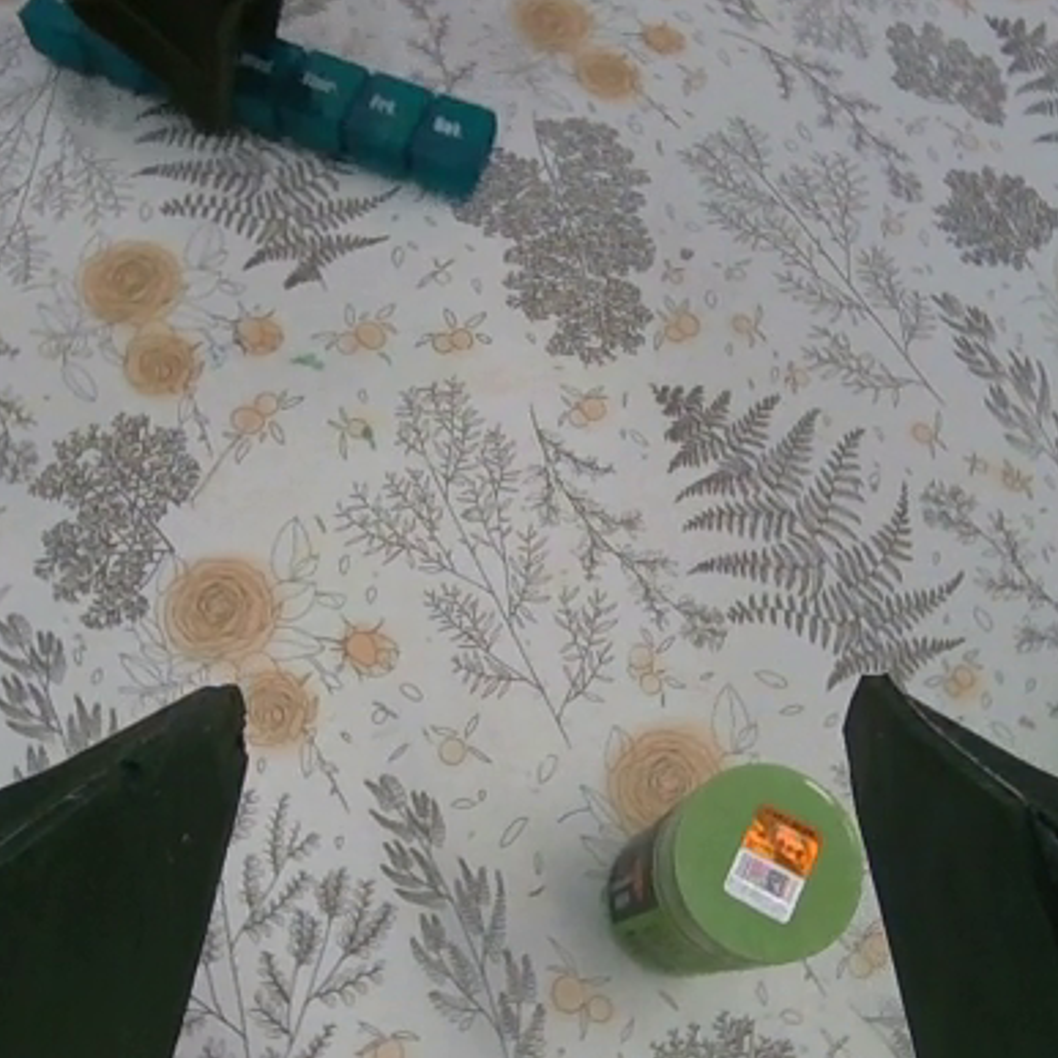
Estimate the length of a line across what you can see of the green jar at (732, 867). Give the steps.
Real size ≈ 4.6 cm
Endpoints: (717, 776), (749, 967)
Apparent size = √((749 − 717)² + (967 − 776)²) = 194 px
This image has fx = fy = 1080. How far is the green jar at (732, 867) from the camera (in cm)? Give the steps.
Depth = focal length × real size ÷ apparent size = 1080 × 4.6 ÷ 194 = 25.6 cm
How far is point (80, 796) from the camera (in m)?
0.102
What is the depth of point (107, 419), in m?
0.405
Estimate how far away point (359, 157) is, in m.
0.456
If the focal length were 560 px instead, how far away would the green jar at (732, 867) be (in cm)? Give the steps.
Depth = focal length × real size ÷ apparent size = 560 × 4.6 ÷ 194 = 13.3 cm
